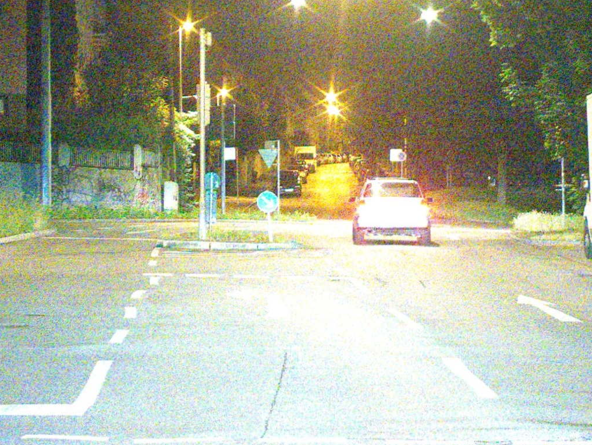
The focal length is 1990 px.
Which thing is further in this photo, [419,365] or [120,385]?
[419,365]

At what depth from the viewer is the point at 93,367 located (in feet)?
51.5

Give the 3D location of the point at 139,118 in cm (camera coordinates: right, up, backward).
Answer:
(-581, 383, -7409)

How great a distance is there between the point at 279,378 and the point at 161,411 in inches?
81.9

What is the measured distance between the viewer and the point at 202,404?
1346 centimetres

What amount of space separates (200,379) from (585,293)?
12619mm

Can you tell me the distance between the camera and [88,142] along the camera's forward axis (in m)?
70.7

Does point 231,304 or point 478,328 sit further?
point 231,304

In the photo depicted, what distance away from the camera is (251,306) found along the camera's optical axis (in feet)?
74.7

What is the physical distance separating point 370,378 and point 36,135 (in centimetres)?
5492

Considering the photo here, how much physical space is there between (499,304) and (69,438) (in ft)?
42.7

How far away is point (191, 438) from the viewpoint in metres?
11.8

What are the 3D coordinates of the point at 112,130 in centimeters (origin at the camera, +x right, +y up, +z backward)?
(-661, 329, -7187)

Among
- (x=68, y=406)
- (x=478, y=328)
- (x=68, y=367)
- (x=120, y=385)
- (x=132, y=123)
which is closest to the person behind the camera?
(x=68, y=406)

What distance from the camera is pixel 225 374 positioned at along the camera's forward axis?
609 inches

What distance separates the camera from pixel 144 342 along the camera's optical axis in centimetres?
1788

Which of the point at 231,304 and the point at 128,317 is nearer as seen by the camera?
the point at 128,317

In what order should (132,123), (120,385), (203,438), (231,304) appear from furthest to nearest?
(132,123), (231,304), (120,385), (203,438)

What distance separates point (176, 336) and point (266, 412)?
5809 millimetres

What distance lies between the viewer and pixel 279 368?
1577cm

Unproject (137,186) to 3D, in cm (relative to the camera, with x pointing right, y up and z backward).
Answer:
(-572, 127, -7233)

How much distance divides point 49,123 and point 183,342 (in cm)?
6298

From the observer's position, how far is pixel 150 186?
73.0 m
